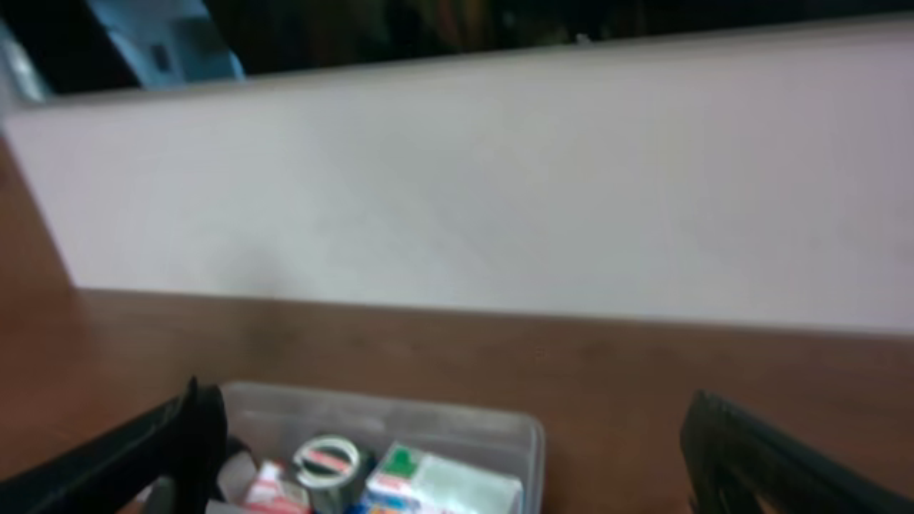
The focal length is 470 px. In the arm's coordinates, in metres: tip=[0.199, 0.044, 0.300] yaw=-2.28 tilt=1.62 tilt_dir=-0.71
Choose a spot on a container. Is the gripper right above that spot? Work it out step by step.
Container: pixel (493, 440)
Where the gripper would land: below the picture
Offset right in the picture ≈ 0.000 m
Offset up in the picture ≈ 0.243 m
Picture right, in the arm's axes = (cos(yaw), sin(yaw)) = (cos(-2.28), sin(-2.28)) = (-0.651, -0.759)
Picture up, in the arm's axes = (-sin(yaw), cos(yaw)) = (0.759, -0.651)
Move = offset right × picture right + offset up × picture up = 0.000 × (-0.651, -0.759) + 0.243 × (0.759, -0.651) = (0.184, -0.158) m
New position = tip + move = (0.199, 0.044) + (0.184, -0.158) = (0.383, -0.114) m
Length of the move = √(0.184² + (-0.158)²) = 0.243 m
Lined up (within 0.02 m)? 0.243 ≥ 0.02, so no
